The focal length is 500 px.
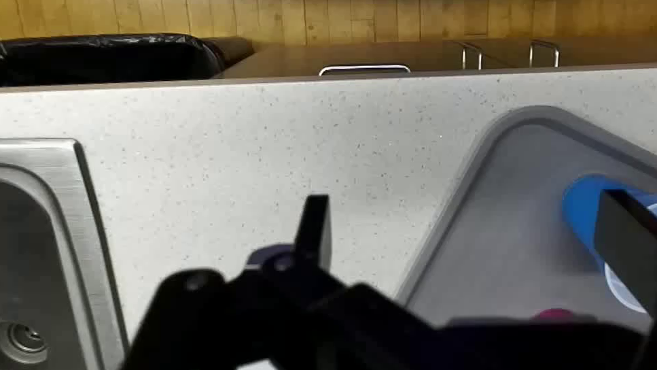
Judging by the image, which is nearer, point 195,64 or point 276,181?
point 276,181

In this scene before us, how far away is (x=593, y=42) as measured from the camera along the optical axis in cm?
105.0

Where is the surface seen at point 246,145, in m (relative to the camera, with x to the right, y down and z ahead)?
(-0.074, -0.036, 0.464)

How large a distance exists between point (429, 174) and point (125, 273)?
315 mm

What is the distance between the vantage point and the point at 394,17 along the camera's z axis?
1230mm

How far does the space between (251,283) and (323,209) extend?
0.037 meters

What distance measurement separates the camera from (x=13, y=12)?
1.286m

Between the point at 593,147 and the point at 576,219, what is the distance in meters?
0.071

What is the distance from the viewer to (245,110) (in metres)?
0.452

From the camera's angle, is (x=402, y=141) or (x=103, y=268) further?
(x=103, y=268)

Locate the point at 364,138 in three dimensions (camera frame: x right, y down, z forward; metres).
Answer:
(0.034, -0.043, 0.456)

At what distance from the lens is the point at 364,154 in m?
0.461

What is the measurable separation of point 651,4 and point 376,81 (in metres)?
1.140

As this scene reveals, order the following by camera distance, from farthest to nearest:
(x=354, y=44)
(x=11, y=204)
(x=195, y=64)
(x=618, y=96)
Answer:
(x=354, y=44), (x=195, y=64), (x=11, y=204), (x=618, y=96)

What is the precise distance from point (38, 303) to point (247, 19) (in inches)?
32.99

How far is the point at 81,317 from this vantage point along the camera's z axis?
538mm

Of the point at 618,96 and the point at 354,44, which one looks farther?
the point at 354,44

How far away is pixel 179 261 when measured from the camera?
0.509 metres

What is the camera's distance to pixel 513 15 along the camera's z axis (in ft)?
3.970

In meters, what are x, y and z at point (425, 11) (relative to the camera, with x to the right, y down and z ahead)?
(0.246, -0.440, 1.218)

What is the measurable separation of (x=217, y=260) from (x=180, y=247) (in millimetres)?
38

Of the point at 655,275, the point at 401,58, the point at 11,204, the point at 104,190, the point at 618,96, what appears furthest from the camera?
the point at 401,58

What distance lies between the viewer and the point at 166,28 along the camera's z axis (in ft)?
4.229
